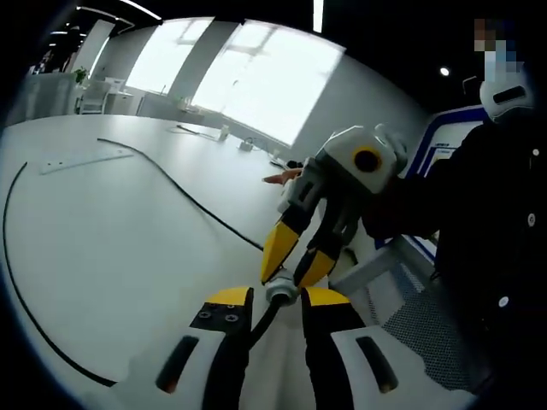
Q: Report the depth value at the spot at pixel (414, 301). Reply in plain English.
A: The estimated depth of the spot at pixel (414, 301) from the camera is 17 centimetres.
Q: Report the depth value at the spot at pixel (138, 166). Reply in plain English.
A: The estimated depth of the spot at pixel (138, 166) from the camera is 34 centimetres.
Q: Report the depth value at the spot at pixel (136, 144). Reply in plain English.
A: The estimated depth of the spot at pixel (136, 144) from the camera is 44 centimetres.
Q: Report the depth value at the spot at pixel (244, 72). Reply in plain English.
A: The estimated depth of the spot at pixel (244, 72) from the camera is 214 centimetres.
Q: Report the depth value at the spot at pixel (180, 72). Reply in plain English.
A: The estimated depth of the spot at pixel (180, 72) from the camera is 218 centimetres.
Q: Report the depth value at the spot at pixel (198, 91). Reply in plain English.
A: The estimated depth of the spot at pixel (198, 91) from the camera is 231 centimetres.
